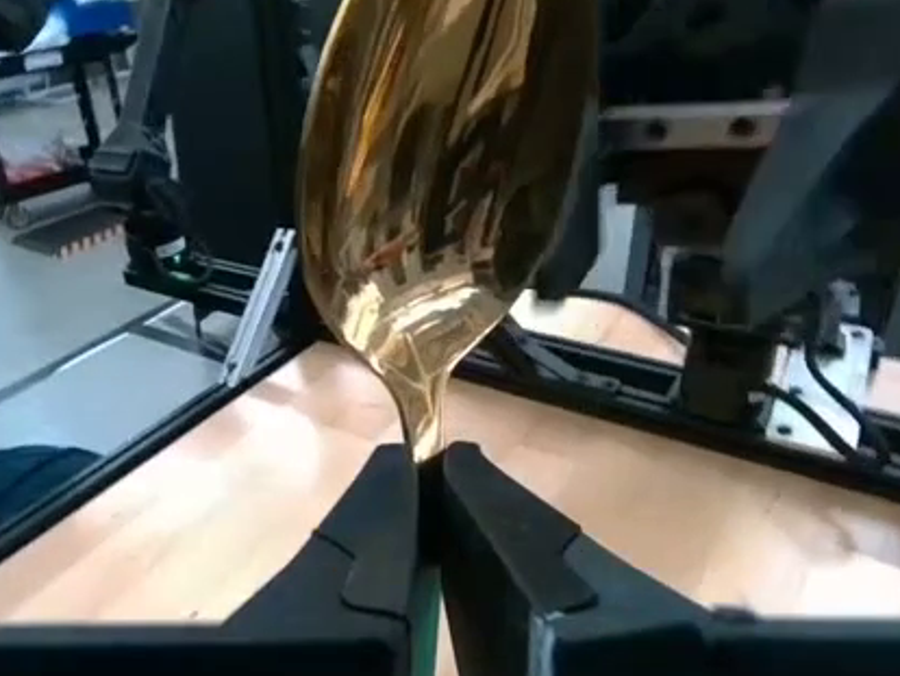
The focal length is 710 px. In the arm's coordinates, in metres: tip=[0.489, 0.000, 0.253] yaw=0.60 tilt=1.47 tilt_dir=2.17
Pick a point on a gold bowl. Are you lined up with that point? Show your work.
Gold bowl: at (453, 153)
Going straight down, the gripper lands at: (421, 486)
Error right in the picture ≈ 0.004 m
Error up in the picture ≈ 0.004 m
Picture right, in the arm's axes = (cos(yaw), sin(yaw)) = (cos(0.60), sin(0.60)) = (0.825, 0.565)
Picture up, in the arm's axes = (-sin(yaw), cos(yaw)) = (-0.565, 0.825)
Move = error right × picture right + error up × picture up = 0.004 × (0.825, 0.565) + 0.004 × (-0.565, 0.825) = (0.001, 0.006) m
Goal = tip + move = (0.489, 0.000) + (0.001, 0.006) = (0.490, 0.006) m
Distance to move = √(0.001² + 0.006²) = 0.006 m
Lined up (within 0.02 m)? 0.006 < 0.02, so yes
